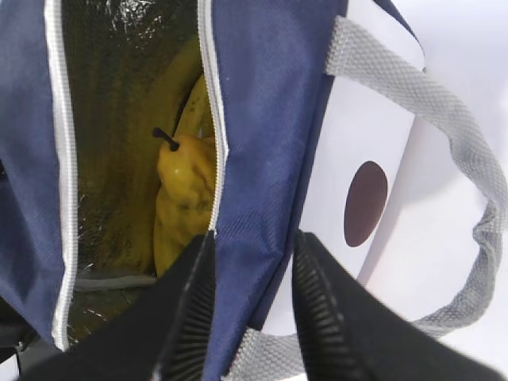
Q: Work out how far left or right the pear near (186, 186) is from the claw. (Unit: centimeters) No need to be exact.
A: Just about 3 cm to the left.
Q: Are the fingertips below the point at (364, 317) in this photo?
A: No.
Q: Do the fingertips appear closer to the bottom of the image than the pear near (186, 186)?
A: Yes.
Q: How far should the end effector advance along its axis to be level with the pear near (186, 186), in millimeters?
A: That'd be 91 mm.
